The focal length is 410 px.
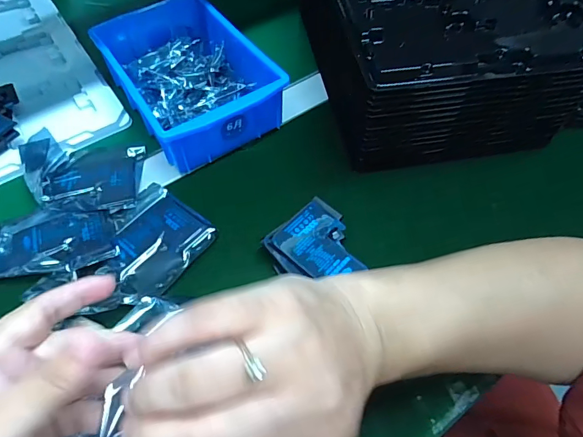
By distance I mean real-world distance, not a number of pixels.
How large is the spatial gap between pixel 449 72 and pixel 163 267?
0.275m

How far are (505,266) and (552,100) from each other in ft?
0.719

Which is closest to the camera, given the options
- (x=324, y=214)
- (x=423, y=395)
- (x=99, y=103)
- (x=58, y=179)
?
(x=423, y=395)

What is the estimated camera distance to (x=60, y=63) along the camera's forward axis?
0.471 m

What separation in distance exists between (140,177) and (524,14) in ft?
1.310

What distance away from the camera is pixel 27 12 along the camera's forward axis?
534 millimetres

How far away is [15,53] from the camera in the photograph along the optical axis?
491 millimetres

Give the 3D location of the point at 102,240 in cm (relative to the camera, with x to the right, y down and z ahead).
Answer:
(-16.3, 1.8, 34.9)

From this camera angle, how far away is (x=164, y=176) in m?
0.393

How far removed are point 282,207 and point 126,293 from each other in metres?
0.153

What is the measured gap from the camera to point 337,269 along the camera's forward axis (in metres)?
0.318

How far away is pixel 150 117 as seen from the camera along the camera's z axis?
0.352 meters

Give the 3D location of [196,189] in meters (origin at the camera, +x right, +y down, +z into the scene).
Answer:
(-0.091, -0.028, 0.386)

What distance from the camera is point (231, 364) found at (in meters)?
0.138

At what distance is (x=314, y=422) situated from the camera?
143mm

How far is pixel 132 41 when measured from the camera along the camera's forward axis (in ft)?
1.494

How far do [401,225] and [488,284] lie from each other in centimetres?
13.9

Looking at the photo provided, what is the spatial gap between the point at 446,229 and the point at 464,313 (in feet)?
0.514

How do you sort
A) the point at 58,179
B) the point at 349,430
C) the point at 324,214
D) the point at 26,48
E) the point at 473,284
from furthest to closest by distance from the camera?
1. the point at 26,48
2. the point at 58,179
3. the point at 324,214
4. the point at 473,284
5. the point at 349,430

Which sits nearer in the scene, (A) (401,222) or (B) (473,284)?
(B) (473,284)

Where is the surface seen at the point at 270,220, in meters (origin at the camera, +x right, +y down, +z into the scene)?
(-0.020, 0.001, 0.373)

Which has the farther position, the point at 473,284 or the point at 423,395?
the point at 423,395

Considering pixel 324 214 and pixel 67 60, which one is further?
pixel 67 60
